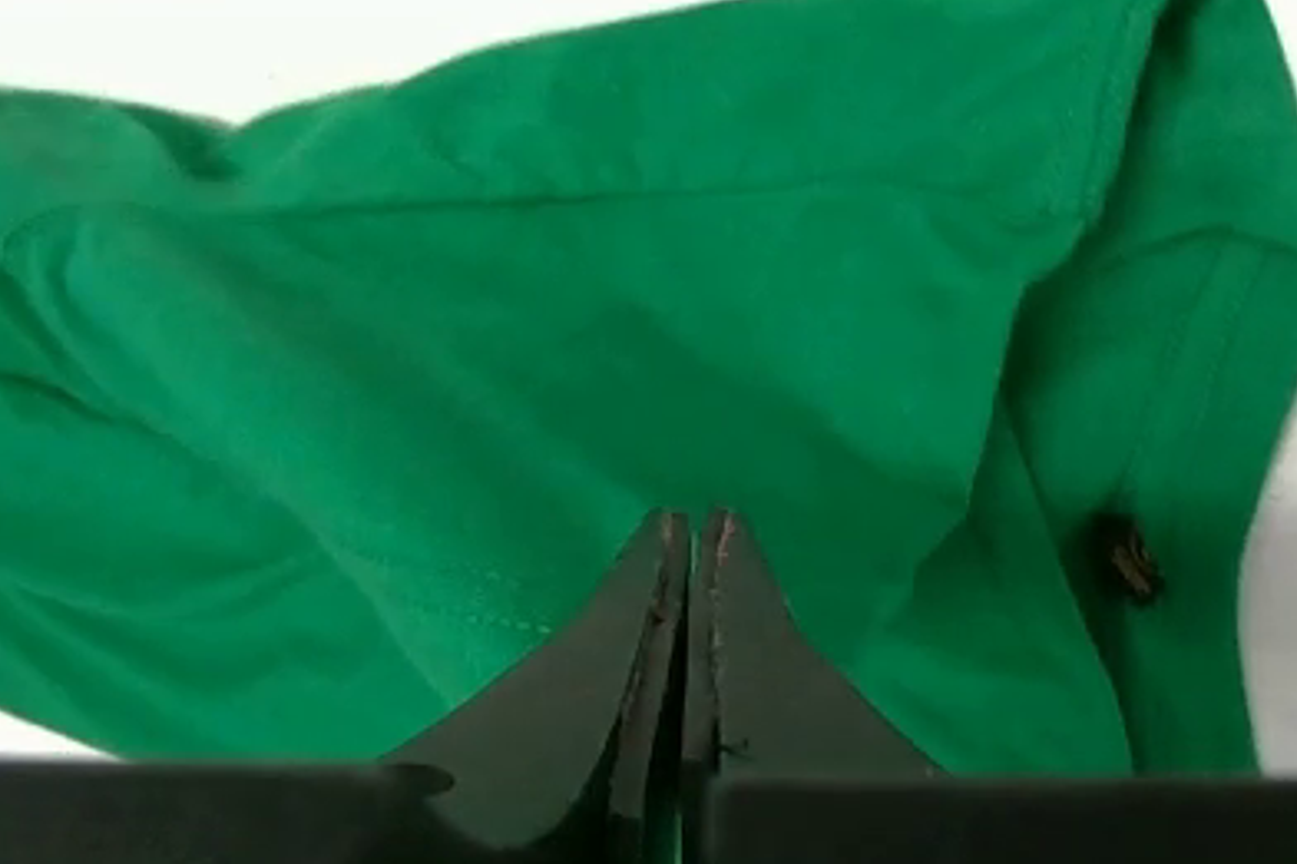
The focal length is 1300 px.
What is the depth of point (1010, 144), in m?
0.25
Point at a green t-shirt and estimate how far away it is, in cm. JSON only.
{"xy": [177, 432], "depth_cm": 34.0}
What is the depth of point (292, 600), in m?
0.35
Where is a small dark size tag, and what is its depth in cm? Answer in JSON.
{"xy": [1126, 561], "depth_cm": 26.1}
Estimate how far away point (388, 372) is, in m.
0.30
